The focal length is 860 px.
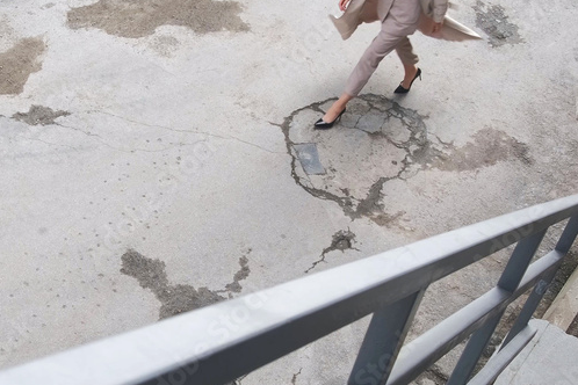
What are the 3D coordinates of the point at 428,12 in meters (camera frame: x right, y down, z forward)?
(1.01, -1.31, 6.27)

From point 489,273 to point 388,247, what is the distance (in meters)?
0.72

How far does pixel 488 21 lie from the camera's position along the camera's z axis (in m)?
8.08

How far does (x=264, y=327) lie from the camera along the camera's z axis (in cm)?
99

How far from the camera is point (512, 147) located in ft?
22.4

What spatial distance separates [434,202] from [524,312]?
267 centimetres

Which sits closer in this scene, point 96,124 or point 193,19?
point 96,124

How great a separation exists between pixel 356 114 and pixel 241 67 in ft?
3.35

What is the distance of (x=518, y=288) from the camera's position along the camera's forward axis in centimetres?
274

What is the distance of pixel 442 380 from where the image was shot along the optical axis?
509 centimetres

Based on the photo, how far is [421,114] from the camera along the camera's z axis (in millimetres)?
6961

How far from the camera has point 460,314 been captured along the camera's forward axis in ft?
7.74

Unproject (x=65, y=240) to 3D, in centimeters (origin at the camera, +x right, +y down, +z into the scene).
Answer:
(-142, 31, 539)

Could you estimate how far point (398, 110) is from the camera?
696 cm

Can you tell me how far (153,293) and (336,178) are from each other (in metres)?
1.73

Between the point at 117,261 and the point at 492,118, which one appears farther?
the point at 492,118

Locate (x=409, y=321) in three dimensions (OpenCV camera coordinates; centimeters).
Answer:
(21, 23, 153)

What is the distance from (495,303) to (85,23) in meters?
5.39

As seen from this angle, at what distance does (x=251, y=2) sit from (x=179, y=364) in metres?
7.07

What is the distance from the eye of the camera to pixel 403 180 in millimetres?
6354
